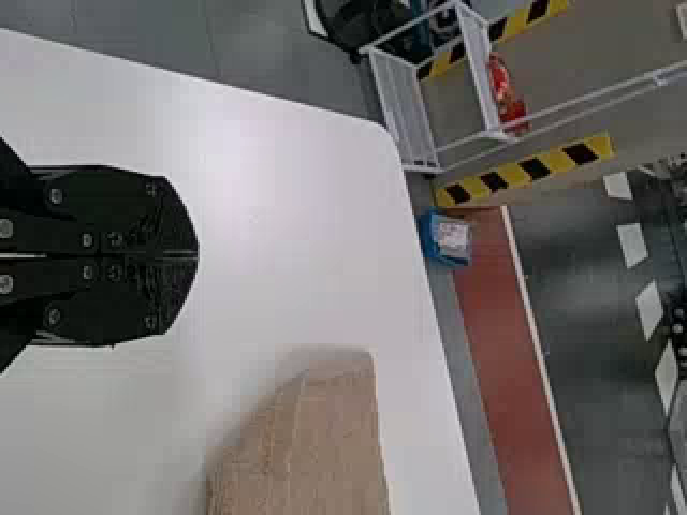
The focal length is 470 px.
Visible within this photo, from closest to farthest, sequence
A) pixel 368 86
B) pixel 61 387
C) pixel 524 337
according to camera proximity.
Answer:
pixel 61 387, pixel 368 86, pixel 524 337

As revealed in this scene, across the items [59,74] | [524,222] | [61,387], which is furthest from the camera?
[524,222]

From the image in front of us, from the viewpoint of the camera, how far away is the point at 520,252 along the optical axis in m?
3.08

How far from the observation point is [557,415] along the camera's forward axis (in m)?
2.92

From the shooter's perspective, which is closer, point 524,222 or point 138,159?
point 138,159

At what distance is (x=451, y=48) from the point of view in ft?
7.10

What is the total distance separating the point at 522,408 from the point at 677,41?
6.150 ft

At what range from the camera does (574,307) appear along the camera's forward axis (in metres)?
3.75

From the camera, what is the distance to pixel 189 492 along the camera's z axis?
284 millimetres

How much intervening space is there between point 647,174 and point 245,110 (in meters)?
11.03

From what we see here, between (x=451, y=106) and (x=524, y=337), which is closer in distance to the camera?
(x=451, y=106)

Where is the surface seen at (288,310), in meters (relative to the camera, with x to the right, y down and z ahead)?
(-0.044, 0.042, 0.374)

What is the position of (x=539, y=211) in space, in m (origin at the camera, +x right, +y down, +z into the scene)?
(1.538, -0.361, 3.601)

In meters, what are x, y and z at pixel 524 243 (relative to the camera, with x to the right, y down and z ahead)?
(1.254, -0.096, 3.184)

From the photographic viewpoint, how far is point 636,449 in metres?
4.25

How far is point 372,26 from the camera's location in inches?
85.04

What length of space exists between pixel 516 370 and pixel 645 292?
16.628 feet

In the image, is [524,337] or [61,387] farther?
[524,337]

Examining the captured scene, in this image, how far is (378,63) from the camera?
2.03 metres

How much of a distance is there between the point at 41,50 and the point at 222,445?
0.27 metres

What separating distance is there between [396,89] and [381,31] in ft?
1.13

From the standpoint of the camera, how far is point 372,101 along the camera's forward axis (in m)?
2.08

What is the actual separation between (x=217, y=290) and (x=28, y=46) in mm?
183
